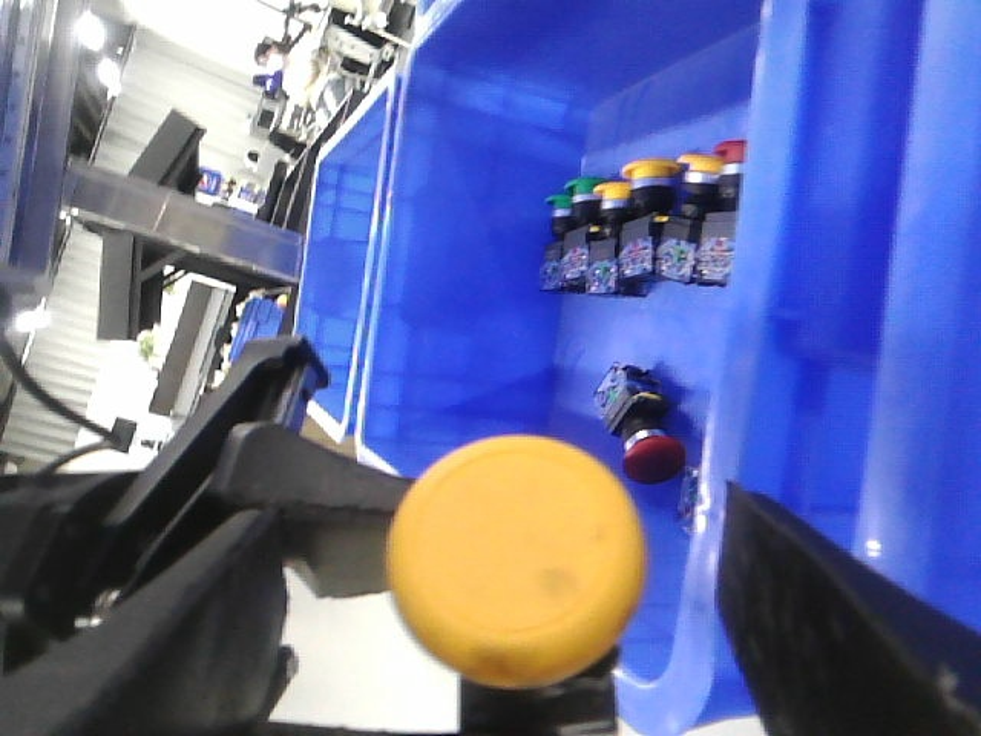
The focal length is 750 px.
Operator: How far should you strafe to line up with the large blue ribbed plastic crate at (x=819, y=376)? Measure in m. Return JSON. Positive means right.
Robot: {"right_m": 0.085}
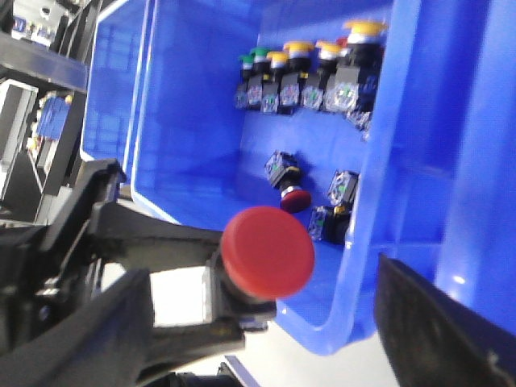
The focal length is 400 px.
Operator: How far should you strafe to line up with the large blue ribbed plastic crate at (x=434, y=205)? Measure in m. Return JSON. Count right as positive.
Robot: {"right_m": 0.101}
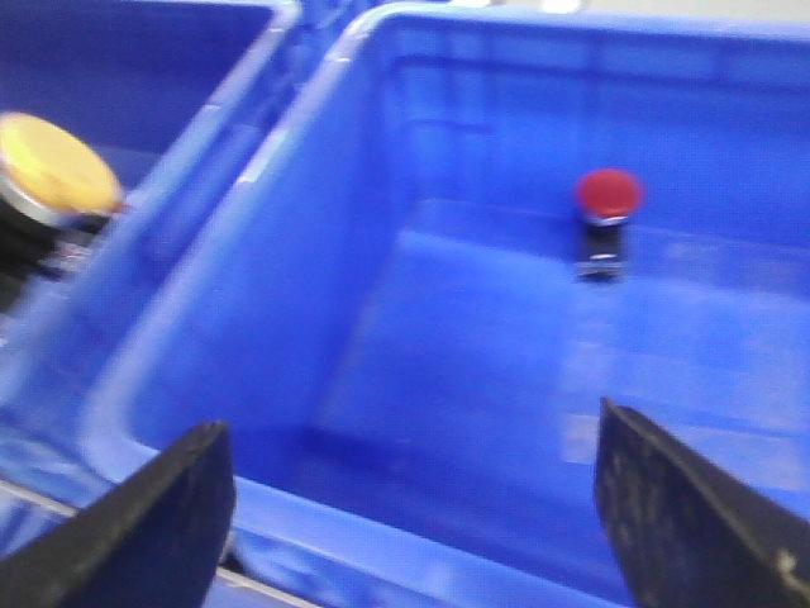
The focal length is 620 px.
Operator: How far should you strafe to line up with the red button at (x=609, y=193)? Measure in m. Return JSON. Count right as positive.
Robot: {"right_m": 0.124}
